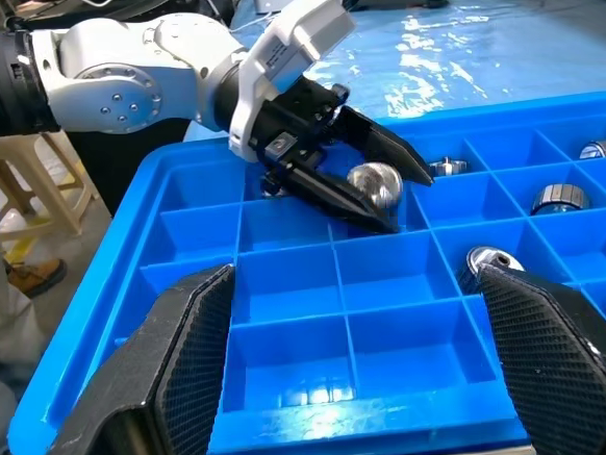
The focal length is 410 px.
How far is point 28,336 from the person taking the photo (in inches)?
33.30

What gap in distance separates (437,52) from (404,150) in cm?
36.8

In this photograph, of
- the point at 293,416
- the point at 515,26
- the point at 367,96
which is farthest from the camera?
the point at 515,26

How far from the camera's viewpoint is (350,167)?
292 millimetres

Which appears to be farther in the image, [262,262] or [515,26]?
[515,26]

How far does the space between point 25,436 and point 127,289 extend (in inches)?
3.05

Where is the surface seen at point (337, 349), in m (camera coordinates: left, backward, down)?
(-0.017, -0.197, 0.059)

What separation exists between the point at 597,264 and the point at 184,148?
268 mm

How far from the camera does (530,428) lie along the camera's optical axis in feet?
0.261

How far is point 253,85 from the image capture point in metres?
0.227

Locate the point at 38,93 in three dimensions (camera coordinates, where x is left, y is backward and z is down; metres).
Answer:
(0.158, -0.247, -0.080)

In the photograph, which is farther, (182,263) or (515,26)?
(515,26)

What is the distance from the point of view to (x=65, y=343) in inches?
6.55

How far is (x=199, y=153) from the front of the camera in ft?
0.958

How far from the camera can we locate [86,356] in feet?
0.554

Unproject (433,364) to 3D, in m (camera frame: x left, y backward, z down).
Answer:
(-0.062, -0.192, 0.065)

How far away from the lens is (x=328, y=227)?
259mm

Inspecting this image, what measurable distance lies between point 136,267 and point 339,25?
162 mm

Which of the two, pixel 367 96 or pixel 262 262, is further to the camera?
pixel 367 96

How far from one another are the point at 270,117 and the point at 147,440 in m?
0.204

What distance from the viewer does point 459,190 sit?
25.6 cm

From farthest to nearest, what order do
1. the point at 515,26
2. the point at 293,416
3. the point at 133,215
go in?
the point at 515,26
the point at 133,215
the point at 293,416

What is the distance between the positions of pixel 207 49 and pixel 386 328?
19.8 centimetres
